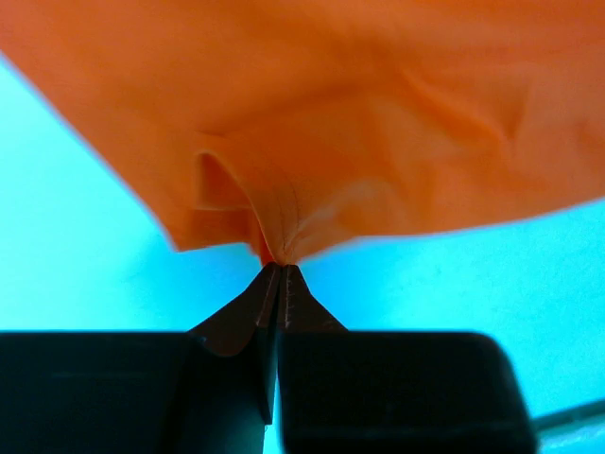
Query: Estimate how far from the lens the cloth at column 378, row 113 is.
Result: The camera is 6.4 inches from the cloth at column 378, row 113.
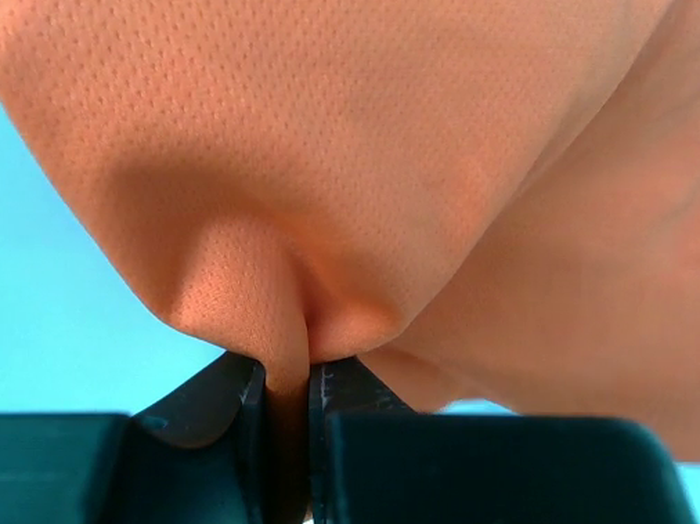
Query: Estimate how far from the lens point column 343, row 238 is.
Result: The camera is 3.7 inches from point column 343, row 238.
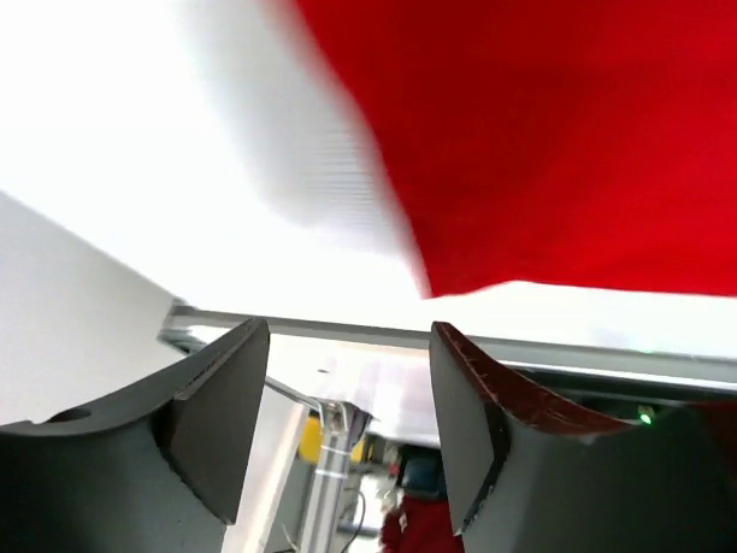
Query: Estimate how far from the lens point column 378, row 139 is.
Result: The camera is 4.8 inches from point column 378, row 139.
